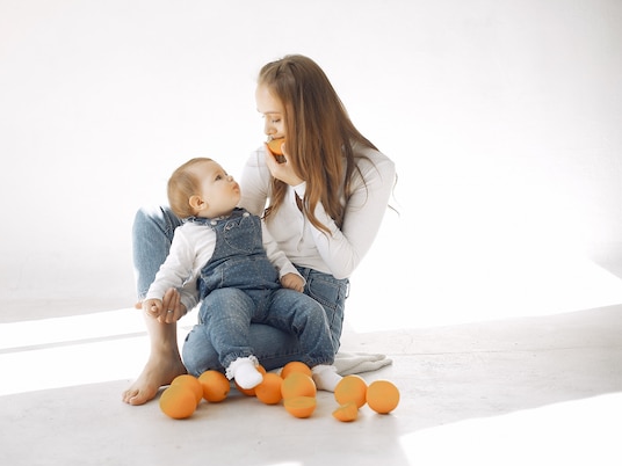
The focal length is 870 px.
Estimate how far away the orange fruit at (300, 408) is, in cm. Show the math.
Opposite edges: (283, 406), (316, 406)
Physical span ~ 7.6 cm
Apparent span = 316 - 283 = 33 px
Depth = focal length * physical span / apparent span = 870 * 7.6 / 33 = 200.4 cm
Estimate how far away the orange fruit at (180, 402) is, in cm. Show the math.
Opposite edges: (159, 402), (197, 402)
Physical span ~ 9.0 cm
Apparent span = 197 - 159 = 38 px
Depth = focal length * physical span / apparent span = 870 * 9.0 / 38 = 206.1 cm
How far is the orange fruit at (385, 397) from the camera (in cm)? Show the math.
Opposite edges: (382, 380), (382, 414)
Physical span ~ 8.0 cm
Apparent span = 414 - 380 = 34 px
Depth = focal length * physical span / apparent span = 870 * 8.0 / 34 = 204.7 cm
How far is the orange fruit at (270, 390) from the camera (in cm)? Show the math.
Opposite edges: (268, 372), (268, 405)
Physical span ~ 7.9 cm
Apparent span = 405 - 372 = 33 px
Depth = focal length * physical span / apparent span = 870 * 7.9 / 33 = 208.3 cm
